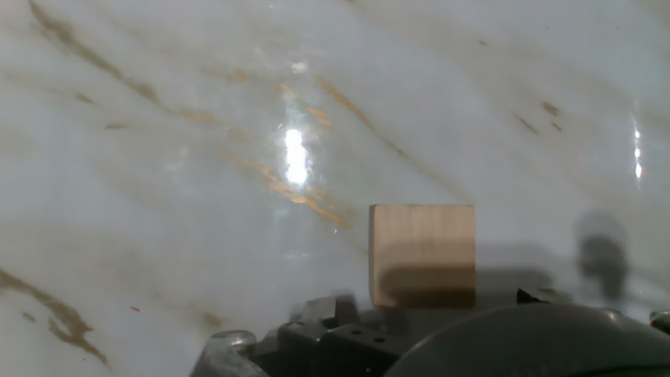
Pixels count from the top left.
How much distance separates the camera from pixel (485, 160)?
27.9 centimetres
How much distance separates the camera from pixel (135, 356)?
27.1 centimetres
How much distance separates the camera from pixel (272, 316)?
27.3 centimetres
How much distance separates the camera from pixel (260, 206)?
27.6 centimetres
How much distance separates the camera from pixel (229, 140)?
27.8 centimetres
